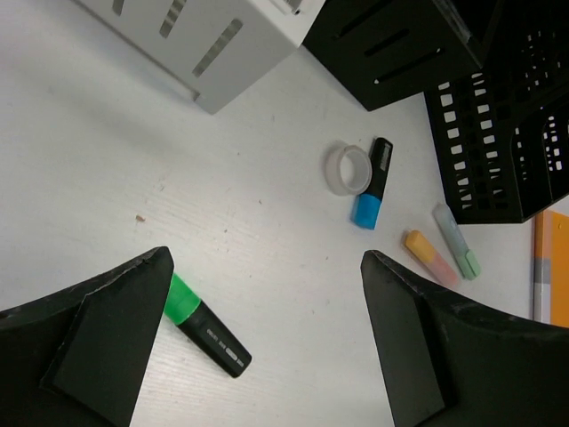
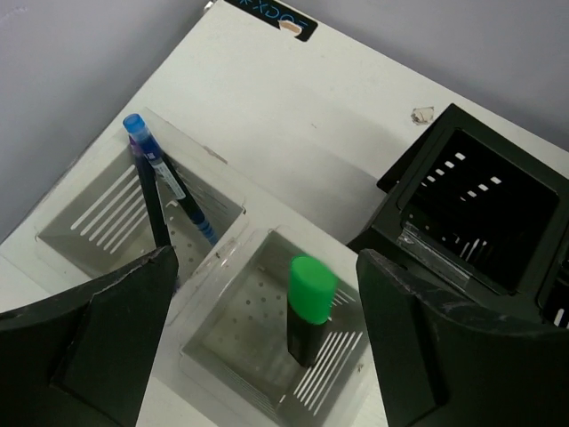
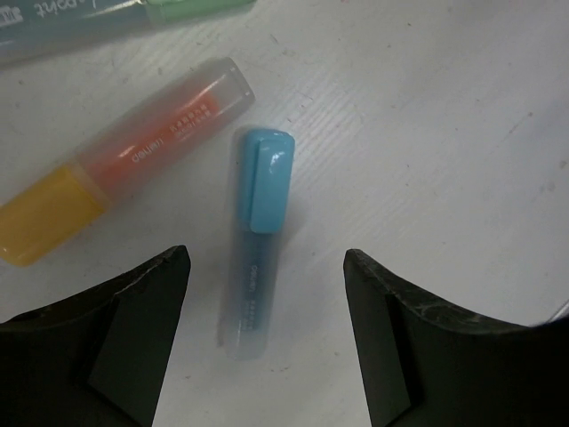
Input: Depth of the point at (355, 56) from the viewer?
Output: 16.4cm
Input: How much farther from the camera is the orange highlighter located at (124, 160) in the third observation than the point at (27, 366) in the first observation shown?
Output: 6.9cm
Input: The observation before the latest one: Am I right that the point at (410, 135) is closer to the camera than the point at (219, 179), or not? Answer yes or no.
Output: No
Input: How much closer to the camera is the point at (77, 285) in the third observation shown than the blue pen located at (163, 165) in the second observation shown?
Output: 3.4cm
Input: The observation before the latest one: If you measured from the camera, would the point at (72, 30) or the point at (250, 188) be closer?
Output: The point at (250, 188)
